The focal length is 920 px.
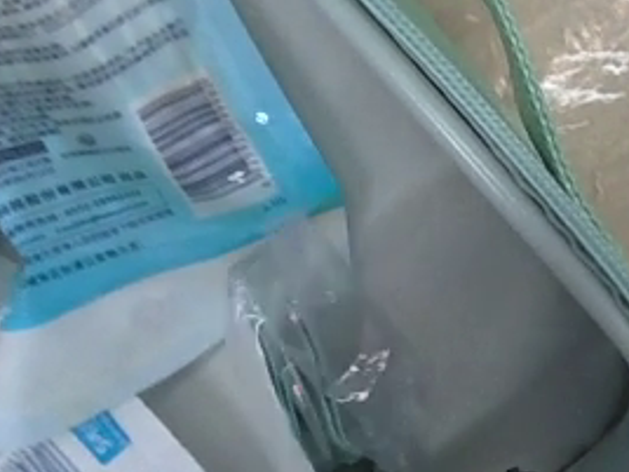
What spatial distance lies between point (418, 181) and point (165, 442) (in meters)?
0.081

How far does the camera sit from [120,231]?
7.64 inches

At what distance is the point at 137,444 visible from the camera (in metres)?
0.212

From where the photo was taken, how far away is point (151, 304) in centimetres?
19.7

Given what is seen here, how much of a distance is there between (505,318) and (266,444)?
0.213 feet

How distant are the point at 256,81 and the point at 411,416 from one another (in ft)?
0.278

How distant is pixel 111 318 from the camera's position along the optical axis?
19.5 centimetres

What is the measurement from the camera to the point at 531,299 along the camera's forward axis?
0.677 feet

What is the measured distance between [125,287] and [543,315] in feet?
0.298

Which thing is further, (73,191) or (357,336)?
(357,336)

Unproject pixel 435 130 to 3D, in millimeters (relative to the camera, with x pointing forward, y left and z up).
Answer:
(137, -18, 16)

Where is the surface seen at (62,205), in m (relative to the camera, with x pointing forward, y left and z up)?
(0.192, 0.048, 0.005)

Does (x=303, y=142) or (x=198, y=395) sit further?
(x=198, y=395)

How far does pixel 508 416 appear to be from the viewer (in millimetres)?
212

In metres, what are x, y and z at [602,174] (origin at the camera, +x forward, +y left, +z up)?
(0.209, -0.067, 0.015)

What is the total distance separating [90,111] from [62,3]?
0.023 m

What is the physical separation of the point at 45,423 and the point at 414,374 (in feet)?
0.267

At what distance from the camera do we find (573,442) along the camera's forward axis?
20.8 centimetres

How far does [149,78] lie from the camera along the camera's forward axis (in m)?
0.203

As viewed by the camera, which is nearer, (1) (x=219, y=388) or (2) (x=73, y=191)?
(2) (x=73, y=191)

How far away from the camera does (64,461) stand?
0.714 feet
